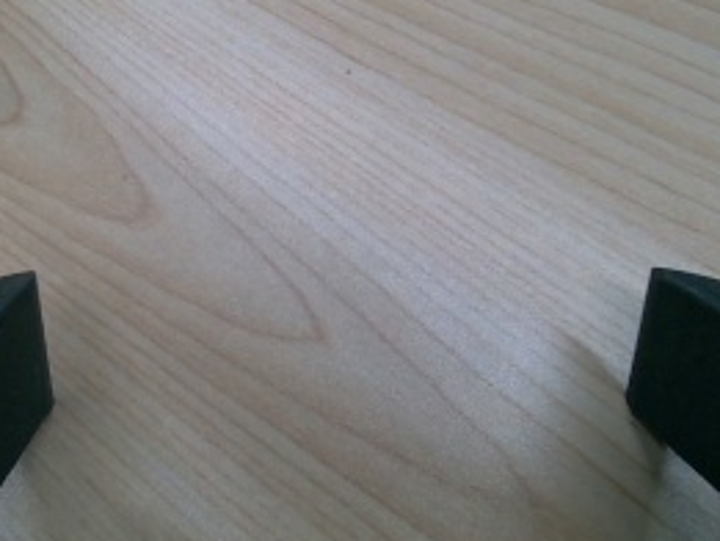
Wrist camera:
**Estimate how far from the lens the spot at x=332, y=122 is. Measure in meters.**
It's 0.136 m away.

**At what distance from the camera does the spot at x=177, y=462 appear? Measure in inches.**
Looks like 4.2 in.

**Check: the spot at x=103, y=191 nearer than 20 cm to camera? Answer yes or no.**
Yes.

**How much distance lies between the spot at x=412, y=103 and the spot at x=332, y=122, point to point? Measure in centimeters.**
Looks like 1.9 cm.

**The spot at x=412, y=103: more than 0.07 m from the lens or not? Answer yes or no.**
Yes.

